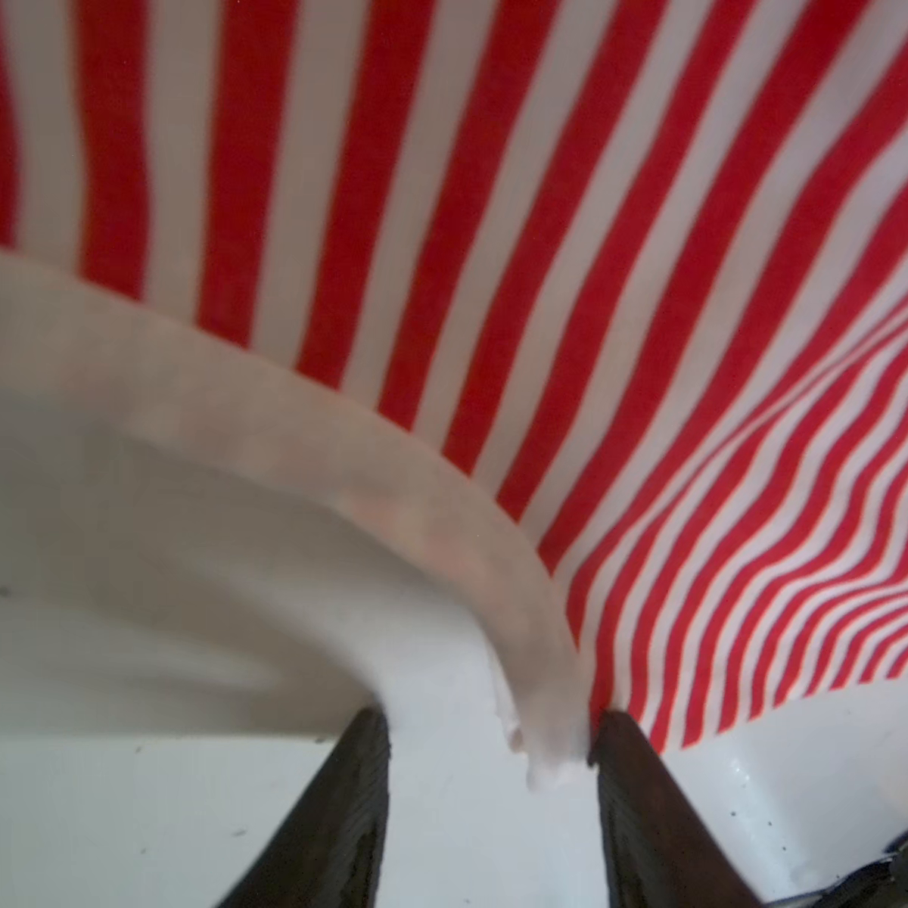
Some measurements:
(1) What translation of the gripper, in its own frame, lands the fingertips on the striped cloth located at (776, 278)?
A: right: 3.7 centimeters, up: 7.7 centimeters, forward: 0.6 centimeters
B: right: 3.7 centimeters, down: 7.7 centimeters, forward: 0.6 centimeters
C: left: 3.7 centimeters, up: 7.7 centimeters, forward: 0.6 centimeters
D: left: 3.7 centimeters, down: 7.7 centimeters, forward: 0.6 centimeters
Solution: A: right: 3.7 centimeters, up: 7.7 centimeters, forward: 0.6 centimeters
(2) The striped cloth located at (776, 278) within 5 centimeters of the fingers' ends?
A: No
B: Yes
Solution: A: No
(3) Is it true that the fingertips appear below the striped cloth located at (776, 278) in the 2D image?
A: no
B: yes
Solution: B: yes
